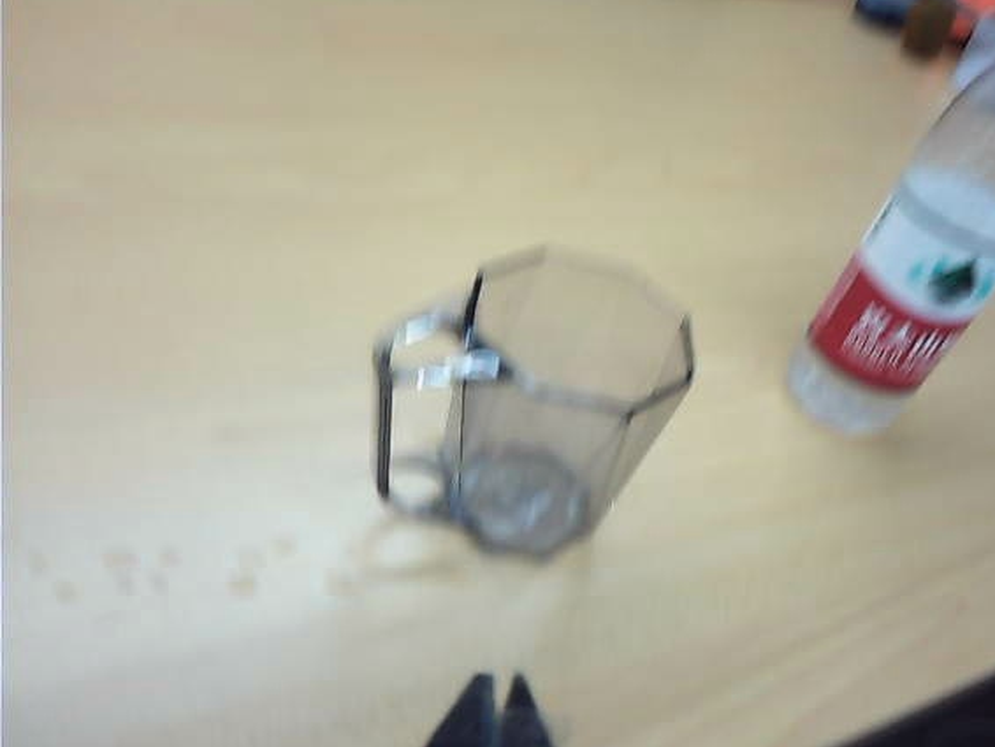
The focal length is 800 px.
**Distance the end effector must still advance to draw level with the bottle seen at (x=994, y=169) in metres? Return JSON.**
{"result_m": 0.272}

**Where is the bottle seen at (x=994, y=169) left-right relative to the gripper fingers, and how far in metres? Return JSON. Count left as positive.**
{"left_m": -0.179}

